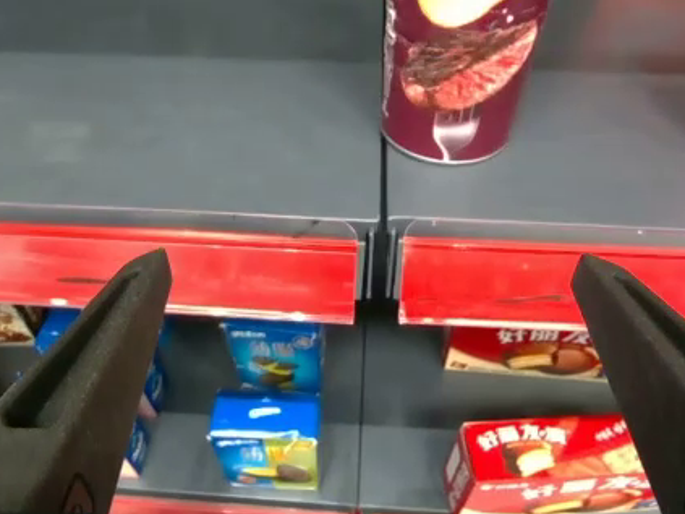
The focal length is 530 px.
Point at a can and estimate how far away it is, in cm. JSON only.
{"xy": [460, 36], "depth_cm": 21.1}
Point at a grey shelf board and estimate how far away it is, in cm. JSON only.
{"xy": [57, 107], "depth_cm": 29.0}
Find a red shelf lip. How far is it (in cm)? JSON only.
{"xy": [269, 276], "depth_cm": 24.4}
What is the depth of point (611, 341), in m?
0.106
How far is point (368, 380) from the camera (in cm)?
63.2
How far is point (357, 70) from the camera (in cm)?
30.8
